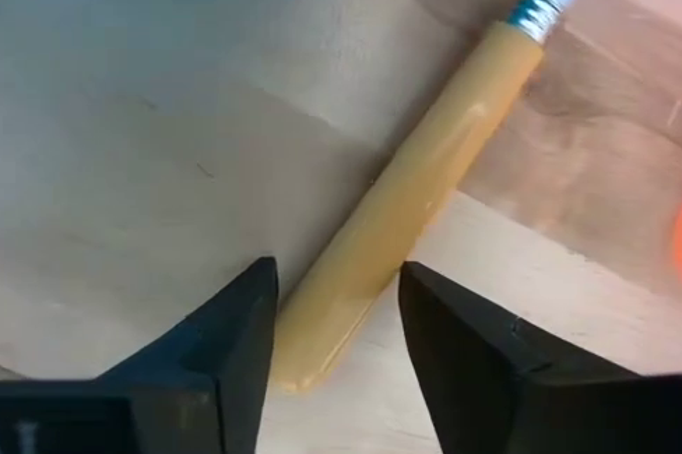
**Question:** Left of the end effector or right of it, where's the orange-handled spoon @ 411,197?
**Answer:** right

